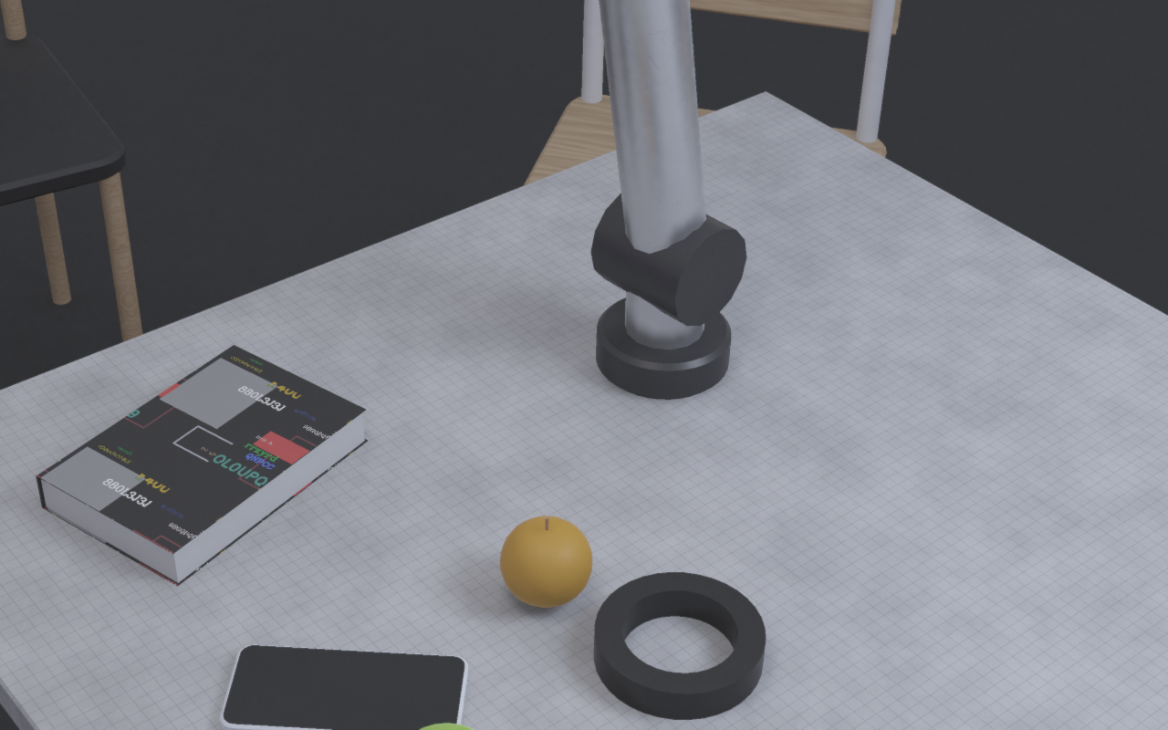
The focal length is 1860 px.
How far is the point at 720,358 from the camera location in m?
1.457

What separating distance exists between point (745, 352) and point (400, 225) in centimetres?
171.2

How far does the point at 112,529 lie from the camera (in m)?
1.296

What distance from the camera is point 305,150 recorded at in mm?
3346

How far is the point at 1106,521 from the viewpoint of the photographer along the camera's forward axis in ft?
4.446

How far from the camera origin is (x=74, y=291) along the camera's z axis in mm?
2970

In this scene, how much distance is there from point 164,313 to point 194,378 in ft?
5.112

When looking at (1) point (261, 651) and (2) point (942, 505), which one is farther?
(2) point (942, 505)

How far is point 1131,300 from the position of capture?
5.204ft

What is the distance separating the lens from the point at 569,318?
1544 mm

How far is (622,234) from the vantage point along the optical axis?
4.644 feet

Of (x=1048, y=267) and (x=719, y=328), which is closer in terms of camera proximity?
(x=719, y=328)

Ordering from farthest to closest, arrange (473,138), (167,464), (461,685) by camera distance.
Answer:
1. (473,138)
2. (167,464)
3. (461,685)

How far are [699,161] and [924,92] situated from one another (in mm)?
2321

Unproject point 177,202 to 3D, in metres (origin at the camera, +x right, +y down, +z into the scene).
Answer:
(-0.697, -0.279, 3.194)

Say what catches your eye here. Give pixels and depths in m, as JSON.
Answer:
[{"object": "phone", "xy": [342, 690], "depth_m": 1.192}]

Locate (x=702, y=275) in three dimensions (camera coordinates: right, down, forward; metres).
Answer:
(0.089, -0.068, 1.402)

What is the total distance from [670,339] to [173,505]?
0.401 m
